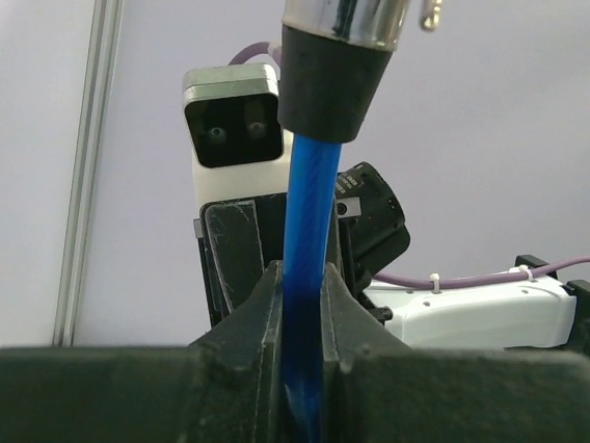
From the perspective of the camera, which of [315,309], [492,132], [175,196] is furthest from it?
[175,196]

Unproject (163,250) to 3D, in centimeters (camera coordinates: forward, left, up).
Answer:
(78.7, 25.2, -5.5)

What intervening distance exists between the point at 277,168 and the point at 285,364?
0.102 metres

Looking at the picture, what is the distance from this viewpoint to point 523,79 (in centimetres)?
63.0

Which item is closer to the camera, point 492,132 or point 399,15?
point 399,15

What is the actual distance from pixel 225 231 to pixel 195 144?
0.045 metres

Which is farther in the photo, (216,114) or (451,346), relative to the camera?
(451,346)

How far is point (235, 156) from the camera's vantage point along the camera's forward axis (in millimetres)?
190

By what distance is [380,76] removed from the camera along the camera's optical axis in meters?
0.089

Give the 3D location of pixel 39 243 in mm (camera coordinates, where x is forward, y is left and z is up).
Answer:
(706, 437, -38)

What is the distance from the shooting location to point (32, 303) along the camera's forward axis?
0.729 m

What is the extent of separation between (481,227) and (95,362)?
2.442 feet

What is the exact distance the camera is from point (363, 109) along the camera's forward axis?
0.300 feet

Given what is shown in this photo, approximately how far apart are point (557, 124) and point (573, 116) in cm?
2.8

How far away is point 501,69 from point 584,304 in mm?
451

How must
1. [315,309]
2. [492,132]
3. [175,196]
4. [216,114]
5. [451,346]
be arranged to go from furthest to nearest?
[175,196], [492,132], [451,346], [216,114], [315,309]

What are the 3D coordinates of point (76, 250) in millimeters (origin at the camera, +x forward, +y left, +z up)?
(784, 417, -55)

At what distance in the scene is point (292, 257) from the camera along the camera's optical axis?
0.108m

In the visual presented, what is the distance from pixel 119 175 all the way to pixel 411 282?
0.619 m

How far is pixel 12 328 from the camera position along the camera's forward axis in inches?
27.29

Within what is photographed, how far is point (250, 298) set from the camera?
10.6 cm

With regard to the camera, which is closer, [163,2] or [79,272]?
[163,2]

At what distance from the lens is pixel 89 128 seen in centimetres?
72.7
